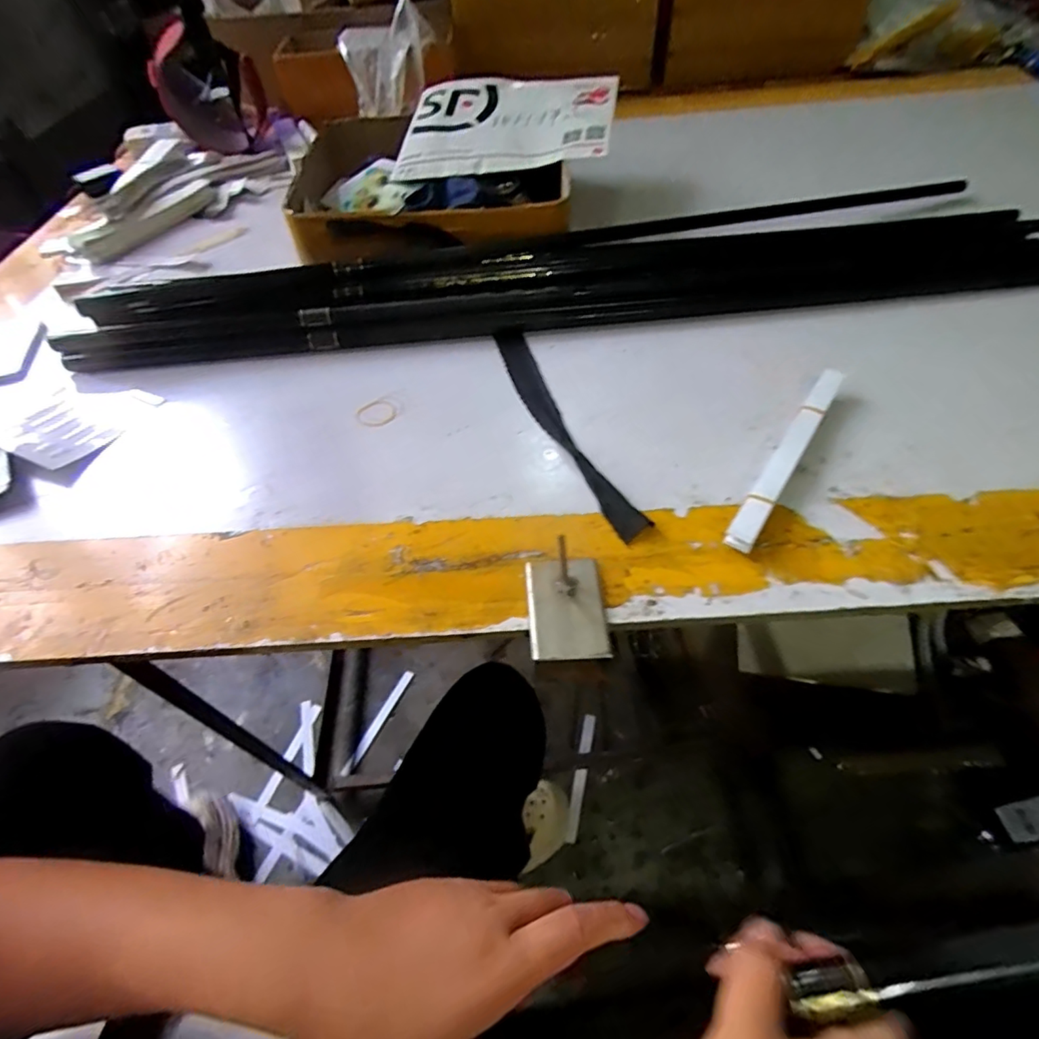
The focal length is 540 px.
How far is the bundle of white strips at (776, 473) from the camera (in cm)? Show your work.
Opposite edges: (836, 370), (733, 549)
Physical size ≈ 18.5 cm
Size in the image = √((836 - 733)² + (549 - 370)²) = 207 px
Depth = focal length · physical size / size in the image = 540 · 18.5 / 207 = 48.3 cm
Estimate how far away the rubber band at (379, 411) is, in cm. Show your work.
Opposite edges: (358, 421), (396, 405)
Physical size ≈ 4.3 cm
Size in the image = √((396 - 358)² + (421 - 405)²) = 41 px
Depth = focal length · physical size / size in the image = 540 · 4.3 / 41 = 56.6 cm
